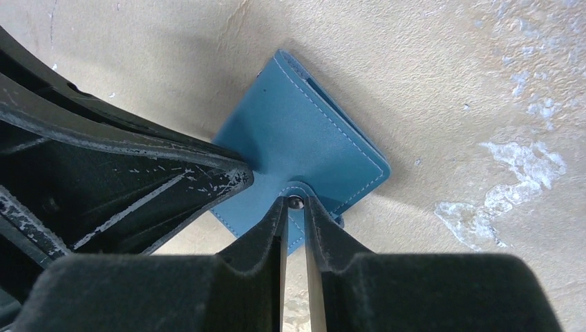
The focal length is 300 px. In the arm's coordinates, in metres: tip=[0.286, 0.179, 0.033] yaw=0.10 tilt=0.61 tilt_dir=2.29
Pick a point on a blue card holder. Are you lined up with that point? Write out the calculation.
Blue card holder: at (306, 150)
Spot straight below the gripper: (297, 198)
Offset right in the picture ≈ 0.001 m
Offset up in the picture ≈ 0.024 m
Picture right, in the arm's axes = (cos(yaw), sin(yaw)) = (cos(0.10), sin(0.10)) = (0.995, 0.100)
Picture up, in the arm's axes = (-sin(yaw), cos(yaw)) = (-0.100, 0.995)
Move = offset right · picture right + offset up · picture up = 0.001 · (0.995, 0.100) + 0.024 · (-0.100, 0.995) = (-0.001, 0.024) m
Target = tip + move = (0.286, 0.179) + (-0.001, 0.024) = (0.285, 0.203) m
Distance to move = √((-0.001)² + 0.024²) = 0.024 m
Lined up (within 0.02 m)? 0.024 ≥ 0.02, so no
